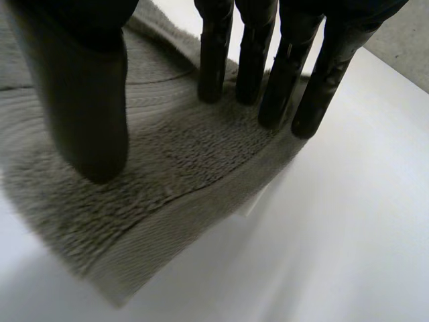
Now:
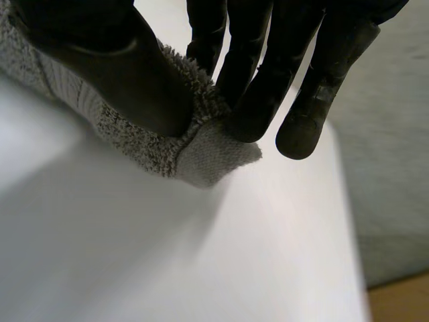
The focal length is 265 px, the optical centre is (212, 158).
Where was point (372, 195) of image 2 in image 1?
out of view
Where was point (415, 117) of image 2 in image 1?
out of view
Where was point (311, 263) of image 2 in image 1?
out of view
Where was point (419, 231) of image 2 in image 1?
out of view
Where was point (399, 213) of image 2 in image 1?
out of view
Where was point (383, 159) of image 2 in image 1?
out of view
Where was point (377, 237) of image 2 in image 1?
out of view
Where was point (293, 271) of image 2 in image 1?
out of view
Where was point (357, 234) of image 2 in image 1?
out of view
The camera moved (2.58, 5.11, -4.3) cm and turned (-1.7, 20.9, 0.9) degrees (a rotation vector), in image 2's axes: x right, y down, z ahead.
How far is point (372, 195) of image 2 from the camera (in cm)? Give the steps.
Match in image 1: out of view, so can't triangulate
Estimated depth ≈ 71.5 cm
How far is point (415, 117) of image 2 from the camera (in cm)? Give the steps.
Match in image 1: out of view, so can't triangulate
Estimated depth ≈ 58.1 cm
